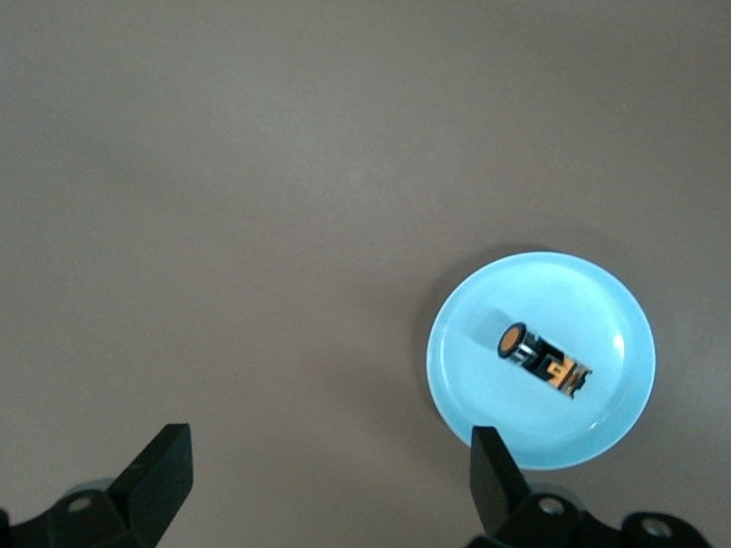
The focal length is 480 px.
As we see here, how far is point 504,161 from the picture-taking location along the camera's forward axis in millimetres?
410

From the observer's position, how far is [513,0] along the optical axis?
1.315ft

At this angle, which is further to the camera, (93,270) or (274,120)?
(93,270)

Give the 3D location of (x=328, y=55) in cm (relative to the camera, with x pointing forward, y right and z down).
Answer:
(42.1, -3.3, -19.5)

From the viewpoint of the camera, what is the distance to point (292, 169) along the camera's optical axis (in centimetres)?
43.1

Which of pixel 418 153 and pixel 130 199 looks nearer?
pixel 418 153

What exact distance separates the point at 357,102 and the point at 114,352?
13.16 inches

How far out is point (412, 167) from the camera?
419 mm

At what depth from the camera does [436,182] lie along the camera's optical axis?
1.371 feet

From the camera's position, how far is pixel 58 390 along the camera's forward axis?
1.549 ft

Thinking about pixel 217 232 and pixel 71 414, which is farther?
pixel 71 414

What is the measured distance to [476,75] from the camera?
0.408 metres

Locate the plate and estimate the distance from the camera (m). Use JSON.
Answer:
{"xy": [604, 297], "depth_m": 0.399}

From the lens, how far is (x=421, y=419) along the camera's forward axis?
43.3cm

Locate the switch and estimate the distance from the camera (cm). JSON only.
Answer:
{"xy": [540, 356], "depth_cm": 38.3}

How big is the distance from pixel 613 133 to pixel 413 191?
174 mm

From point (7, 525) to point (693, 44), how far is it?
0.510 meters

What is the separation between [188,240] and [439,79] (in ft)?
0.893

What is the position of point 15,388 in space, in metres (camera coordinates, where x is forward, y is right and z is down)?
(0.477, -0.357, 0.116)
